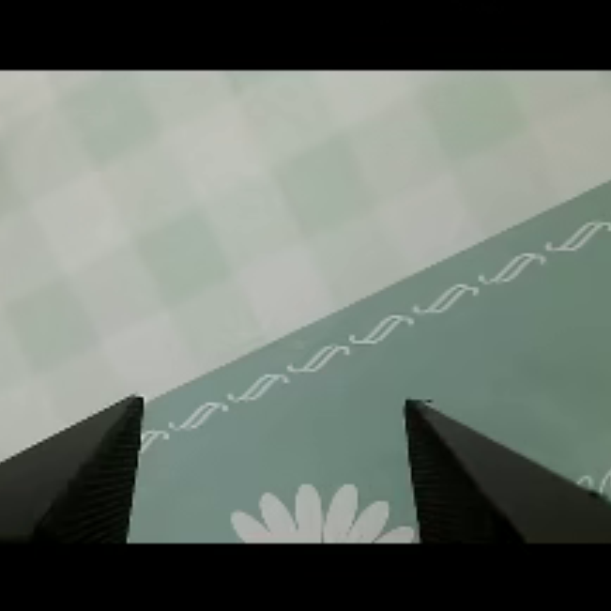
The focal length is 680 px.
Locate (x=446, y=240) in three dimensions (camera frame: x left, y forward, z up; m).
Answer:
(-0.069, 0.337, 0.032)

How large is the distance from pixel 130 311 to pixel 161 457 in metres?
0.079

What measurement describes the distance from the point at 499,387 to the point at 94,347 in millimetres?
209

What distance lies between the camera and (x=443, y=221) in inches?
13.21

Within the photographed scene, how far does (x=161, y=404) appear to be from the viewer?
13.82 inches

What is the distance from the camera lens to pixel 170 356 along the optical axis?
0.348 m

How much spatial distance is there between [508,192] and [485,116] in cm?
3.8

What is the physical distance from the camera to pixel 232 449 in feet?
1.156

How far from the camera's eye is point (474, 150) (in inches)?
13.02

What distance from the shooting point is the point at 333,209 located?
336mm

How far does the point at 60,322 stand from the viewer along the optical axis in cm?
34.7

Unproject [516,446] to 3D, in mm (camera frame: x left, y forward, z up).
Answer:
(-108, 349, -72)

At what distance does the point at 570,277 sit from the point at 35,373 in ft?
0.909

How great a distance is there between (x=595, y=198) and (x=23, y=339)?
0.296m

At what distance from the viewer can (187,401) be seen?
35.0 centimetres

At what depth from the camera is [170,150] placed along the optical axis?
0.335m

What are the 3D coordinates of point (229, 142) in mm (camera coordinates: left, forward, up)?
(37, 333, 80)
